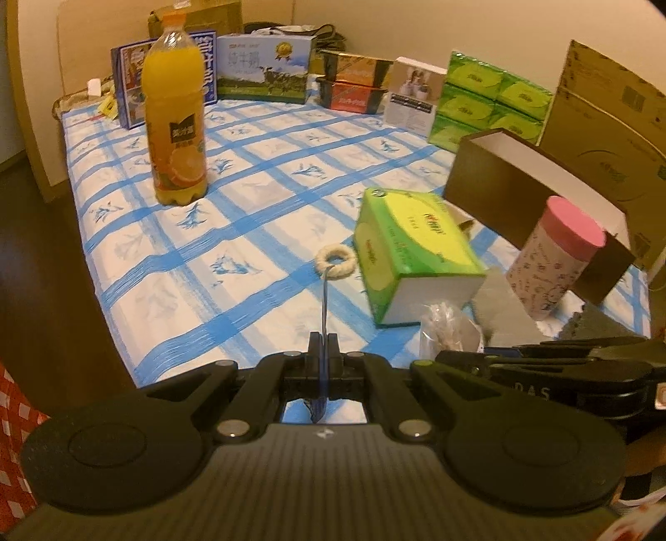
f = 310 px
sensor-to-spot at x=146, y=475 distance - 4.0 centimetres
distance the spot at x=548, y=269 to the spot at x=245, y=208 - 40.4 centimetres
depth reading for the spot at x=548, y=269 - 29.5 centimetres
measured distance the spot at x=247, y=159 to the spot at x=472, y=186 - 39.7 centimetres
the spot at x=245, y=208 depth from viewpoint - 42.5 centimetres
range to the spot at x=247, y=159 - 53.5 centimetres
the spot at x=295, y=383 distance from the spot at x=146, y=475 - 6.5 centimetres
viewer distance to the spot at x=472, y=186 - 46.3 centimetres
